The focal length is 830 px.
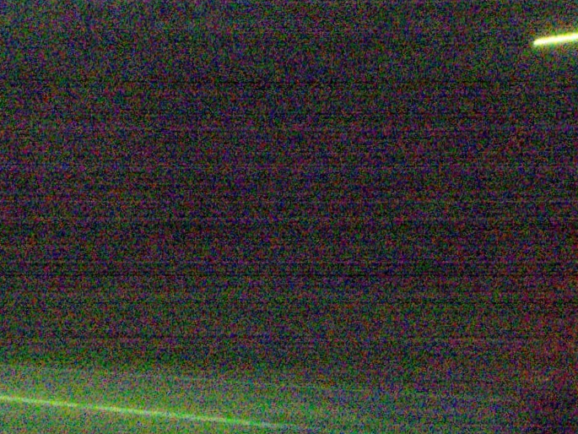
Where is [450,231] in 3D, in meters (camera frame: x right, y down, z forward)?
(3.98, 0.36, 20.47)

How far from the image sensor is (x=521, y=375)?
510 inches

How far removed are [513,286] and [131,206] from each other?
1496 cm

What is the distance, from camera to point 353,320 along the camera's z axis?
1870cm

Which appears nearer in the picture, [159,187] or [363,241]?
[363,241]

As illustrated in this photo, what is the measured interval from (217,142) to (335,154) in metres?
3.96

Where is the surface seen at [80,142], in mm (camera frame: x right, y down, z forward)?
(-8233, -2799, 33228)

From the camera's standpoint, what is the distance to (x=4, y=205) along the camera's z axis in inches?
1534

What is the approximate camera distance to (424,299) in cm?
1949

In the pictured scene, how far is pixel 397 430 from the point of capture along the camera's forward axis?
356 inches

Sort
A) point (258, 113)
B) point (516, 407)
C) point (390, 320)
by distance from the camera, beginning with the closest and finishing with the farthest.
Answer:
1. point (516, 407)
2. point (390, 320)
3. point (258, 113)

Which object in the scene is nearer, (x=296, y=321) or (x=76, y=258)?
(x=296, y=321)

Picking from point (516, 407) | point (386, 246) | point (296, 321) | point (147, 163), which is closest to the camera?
point (516, 407)

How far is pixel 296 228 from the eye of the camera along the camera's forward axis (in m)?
24.7

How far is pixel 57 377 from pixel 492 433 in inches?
343

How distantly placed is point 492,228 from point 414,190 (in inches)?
166

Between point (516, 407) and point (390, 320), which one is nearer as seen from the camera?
point (516, 407)

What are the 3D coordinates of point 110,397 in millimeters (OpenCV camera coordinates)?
(-2642, 2549, 12073)

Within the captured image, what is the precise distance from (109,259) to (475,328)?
61.7 feet

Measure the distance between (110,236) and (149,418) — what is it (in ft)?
66.9

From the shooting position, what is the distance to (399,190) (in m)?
24.3

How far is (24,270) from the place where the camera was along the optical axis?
33.7 metres

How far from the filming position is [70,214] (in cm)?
3200
